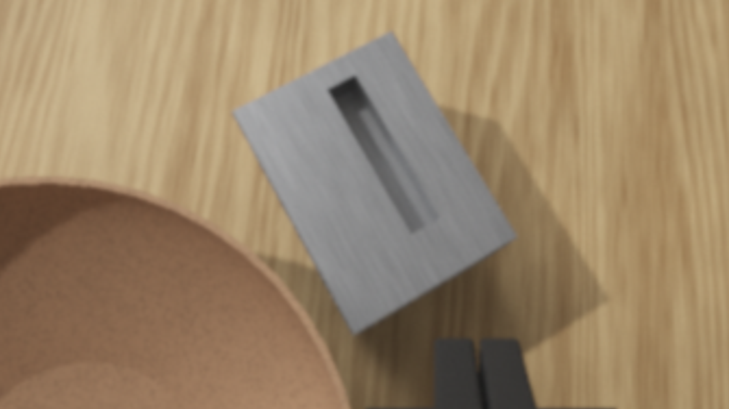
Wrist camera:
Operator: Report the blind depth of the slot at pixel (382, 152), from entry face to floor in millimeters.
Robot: about 12 millimeters
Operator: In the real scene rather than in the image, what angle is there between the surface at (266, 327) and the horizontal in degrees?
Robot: about 50 deg
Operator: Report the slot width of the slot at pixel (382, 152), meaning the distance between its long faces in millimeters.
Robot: about 10 millimeters
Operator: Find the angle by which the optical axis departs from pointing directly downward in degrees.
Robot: about 10 deg
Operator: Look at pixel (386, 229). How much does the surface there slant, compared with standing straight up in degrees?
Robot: about 90 deg
